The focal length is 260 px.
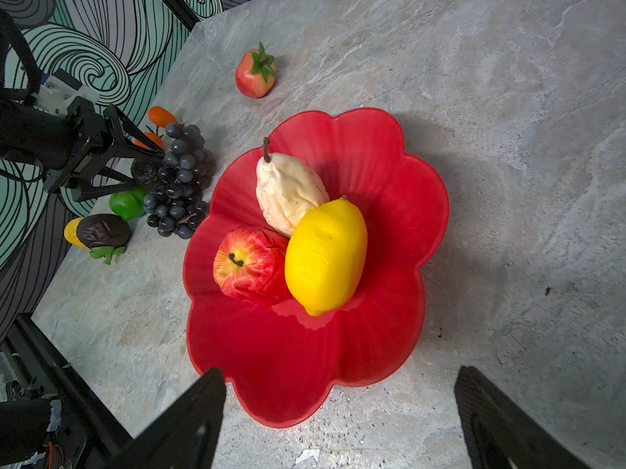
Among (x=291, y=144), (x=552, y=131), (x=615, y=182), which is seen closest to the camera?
(x=615, y=182)

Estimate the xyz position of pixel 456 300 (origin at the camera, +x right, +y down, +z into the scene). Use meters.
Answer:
(0.109, 0.047, 0.192)

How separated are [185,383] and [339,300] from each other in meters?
0.212

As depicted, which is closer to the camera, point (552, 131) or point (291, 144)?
point (552, 131)

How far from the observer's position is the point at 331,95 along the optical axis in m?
0.353

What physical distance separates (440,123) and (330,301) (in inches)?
7.77

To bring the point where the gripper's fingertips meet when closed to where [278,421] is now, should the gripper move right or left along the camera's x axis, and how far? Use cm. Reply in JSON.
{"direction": "left", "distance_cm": 3.1}

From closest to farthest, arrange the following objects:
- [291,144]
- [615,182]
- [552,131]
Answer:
1. [615,182]
2. [552,131]
3. [291,144]

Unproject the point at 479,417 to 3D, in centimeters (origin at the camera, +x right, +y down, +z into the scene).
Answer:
(5.2, 5.4, 7.9)

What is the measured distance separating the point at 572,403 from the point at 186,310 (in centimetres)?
36.4

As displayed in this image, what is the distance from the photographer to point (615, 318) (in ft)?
0.478

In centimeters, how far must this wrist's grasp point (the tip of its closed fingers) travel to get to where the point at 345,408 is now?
13.5

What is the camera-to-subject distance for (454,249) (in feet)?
0.671

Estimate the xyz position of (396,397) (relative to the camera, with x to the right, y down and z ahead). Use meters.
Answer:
(0.062, 0.112, 0.190)

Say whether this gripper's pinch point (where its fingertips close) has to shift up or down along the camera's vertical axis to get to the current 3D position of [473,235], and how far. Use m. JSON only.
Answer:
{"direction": "up", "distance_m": 0.049}

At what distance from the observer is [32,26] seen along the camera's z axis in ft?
1.754

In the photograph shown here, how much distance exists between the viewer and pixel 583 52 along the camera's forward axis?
0.213m

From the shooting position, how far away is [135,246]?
0.447 metres

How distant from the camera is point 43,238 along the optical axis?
582mm

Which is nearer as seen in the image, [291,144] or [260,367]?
[260,367]

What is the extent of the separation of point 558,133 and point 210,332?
1.099ft

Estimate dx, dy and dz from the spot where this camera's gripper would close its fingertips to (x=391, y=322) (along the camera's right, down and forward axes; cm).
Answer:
(4.6, 0.7, 8.5)

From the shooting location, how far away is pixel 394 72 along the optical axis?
0.313 meters

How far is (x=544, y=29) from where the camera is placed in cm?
24.0

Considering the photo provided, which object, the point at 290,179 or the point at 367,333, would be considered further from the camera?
the point at 290,179

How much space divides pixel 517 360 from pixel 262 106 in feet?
1.400

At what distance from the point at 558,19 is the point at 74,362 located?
709 mm
